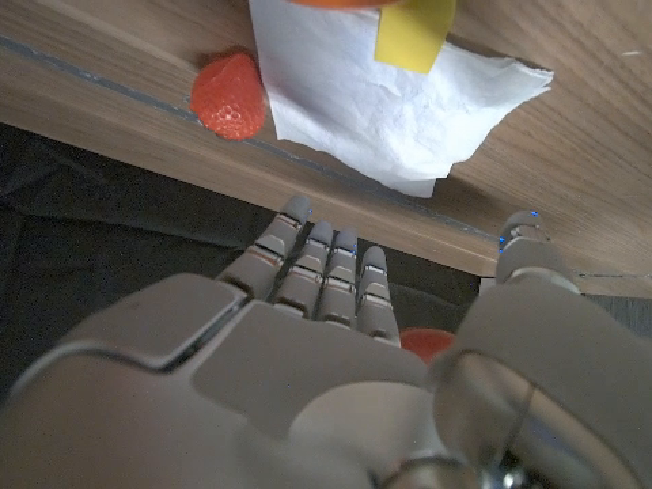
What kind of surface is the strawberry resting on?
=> It is resting on a brown surface with a wood grain.
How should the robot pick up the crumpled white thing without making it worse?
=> It should pinch an edge gently and lift slowly so that it doesn't tear or crease further.
Distance of the cloth seen at (383, 101) from the lens (centimetres)?
=> Around 18.8 cm.
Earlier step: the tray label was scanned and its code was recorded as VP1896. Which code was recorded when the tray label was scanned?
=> The code recorded from the tray label was VP1896.
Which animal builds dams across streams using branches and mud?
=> Beavers build dams across streams using branches and mud.
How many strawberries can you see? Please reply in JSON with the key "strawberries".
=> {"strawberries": 1}
